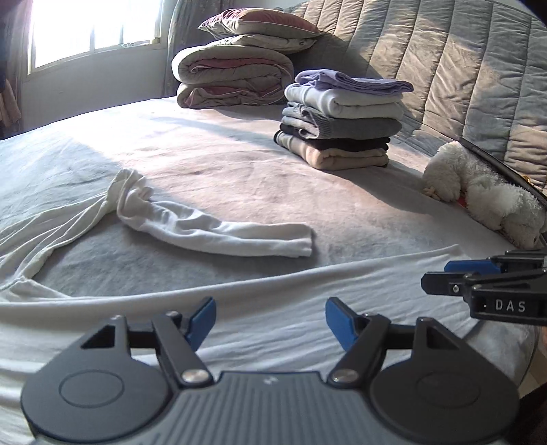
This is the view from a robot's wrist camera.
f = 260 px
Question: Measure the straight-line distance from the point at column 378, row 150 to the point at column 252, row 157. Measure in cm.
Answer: about 25.9 cm

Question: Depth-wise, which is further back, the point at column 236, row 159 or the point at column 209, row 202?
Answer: the point at column 236, row 159

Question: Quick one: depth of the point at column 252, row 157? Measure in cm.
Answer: about 45.5 cm

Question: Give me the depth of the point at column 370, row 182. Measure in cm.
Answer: about 41.1 cm

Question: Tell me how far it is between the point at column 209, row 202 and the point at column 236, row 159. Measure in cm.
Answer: about 16.1 cm

